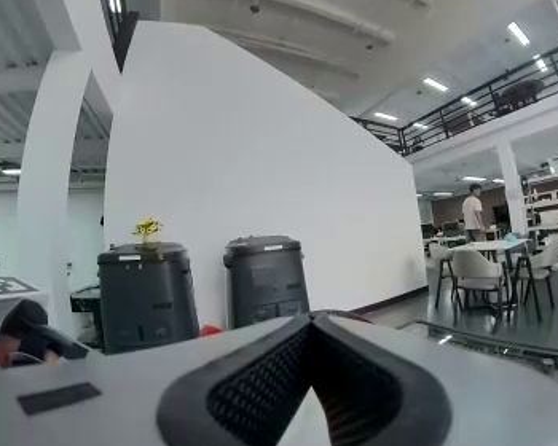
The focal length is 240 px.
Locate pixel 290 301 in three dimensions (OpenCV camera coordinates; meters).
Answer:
(0.075, 0.542, 1.628)

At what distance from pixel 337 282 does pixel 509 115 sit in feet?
12.40

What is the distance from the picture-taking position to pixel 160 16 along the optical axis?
2.89m

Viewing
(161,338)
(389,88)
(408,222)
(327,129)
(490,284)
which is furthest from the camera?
(389,88)

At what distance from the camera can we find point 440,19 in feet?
10.55

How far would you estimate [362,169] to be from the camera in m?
2.73

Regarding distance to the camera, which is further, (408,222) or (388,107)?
(388,107)

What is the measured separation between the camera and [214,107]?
7.112ft

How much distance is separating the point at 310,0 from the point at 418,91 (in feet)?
12.08

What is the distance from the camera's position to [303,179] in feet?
7.97

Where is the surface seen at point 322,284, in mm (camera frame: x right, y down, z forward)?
(434, 629, 2393)

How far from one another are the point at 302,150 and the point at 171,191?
1349 millimetres

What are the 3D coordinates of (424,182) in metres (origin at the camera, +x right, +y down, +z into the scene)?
(3.688, -0.987, 5.342)

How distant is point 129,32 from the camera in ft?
6.41

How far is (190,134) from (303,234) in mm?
1432

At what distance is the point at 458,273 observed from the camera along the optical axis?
1736 mm

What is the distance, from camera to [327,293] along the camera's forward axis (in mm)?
2401

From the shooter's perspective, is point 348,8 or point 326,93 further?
point 326,93

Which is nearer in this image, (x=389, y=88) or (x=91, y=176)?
(x=91, y=176)

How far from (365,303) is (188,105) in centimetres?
276.8

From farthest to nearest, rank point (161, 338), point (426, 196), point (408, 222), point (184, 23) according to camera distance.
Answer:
point (426, 196)
point (184, 23)
point (408, 222)
point (161, 338)

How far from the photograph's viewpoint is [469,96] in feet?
11.16

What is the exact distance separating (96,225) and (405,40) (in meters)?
7.21
